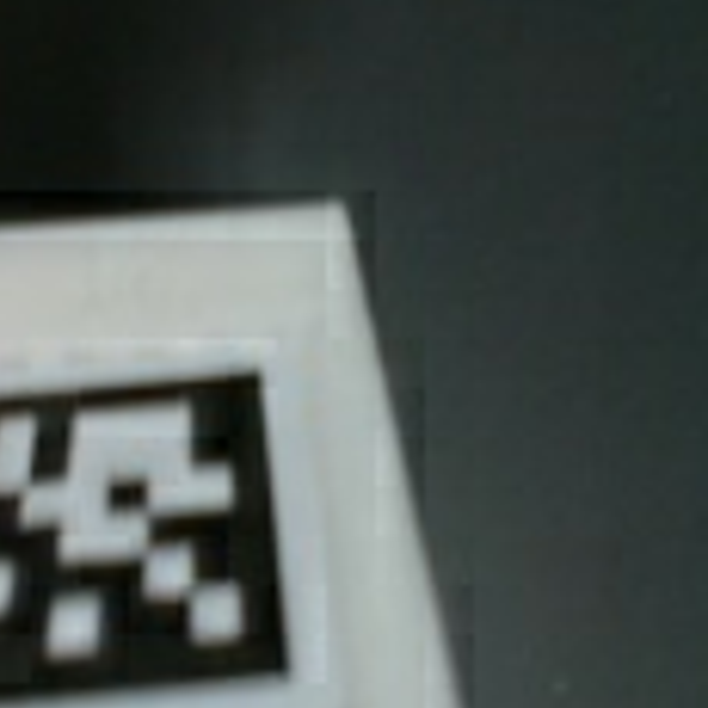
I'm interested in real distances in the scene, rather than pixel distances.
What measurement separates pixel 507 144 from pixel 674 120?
2.3 cm

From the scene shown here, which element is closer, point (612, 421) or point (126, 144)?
point (126, 144)

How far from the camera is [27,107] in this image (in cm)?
11.3

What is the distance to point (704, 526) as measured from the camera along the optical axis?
0.505ft

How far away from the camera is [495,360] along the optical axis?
13.8cm

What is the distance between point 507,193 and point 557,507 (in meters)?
0.029

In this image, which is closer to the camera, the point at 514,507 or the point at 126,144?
the point at 126,144

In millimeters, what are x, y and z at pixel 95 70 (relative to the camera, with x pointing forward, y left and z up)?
(114, 31, 19)

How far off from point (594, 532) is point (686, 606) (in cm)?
1.9

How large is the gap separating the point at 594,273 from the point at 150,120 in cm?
6.2

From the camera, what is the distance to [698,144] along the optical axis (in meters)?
0.139

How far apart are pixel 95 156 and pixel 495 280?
54mm

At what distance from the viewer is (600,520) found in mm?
149

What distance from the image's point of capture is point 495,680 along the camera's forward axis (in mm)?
149

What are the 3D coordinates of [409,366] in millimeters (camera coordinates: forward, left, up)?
(134, -7, -1)

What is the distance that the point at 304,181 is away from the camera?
12.5 cm

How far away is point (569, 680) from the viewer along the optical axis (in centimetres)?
15.3

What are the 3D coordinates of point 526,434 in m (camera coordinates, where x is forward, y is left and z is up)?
(0.142, -0.024, -0.006)

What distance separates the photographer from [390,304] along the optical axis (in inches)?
5.18

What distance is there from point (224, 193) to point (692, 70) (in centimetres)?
6.3
